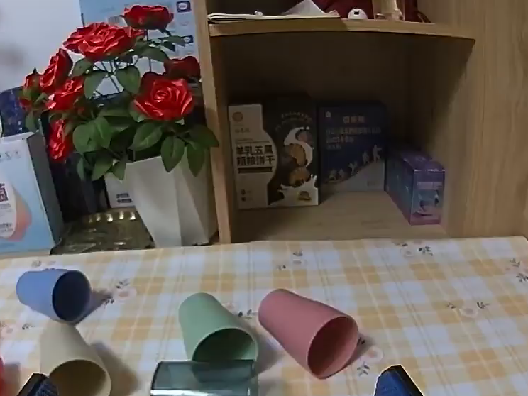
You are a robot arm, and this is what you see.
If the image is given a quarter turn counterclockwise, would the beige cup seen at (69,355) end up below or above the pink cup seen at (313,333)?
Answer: below
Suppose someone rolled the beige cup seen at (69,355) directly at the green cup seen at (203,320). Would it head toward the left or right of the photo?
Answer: right
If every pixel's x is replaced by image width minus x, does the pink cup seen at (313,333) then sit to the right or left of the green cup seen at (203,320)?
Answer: left
